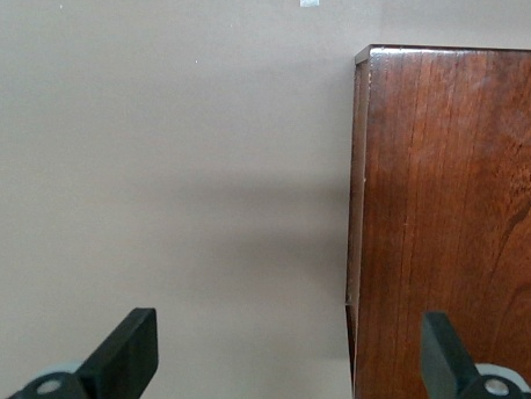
The forward distance from the fingertips along the approach axis to the box @ (501, 239) is 22.4 centimeters.
Relative to the gripper, the box @ (501, 239) is on the right.
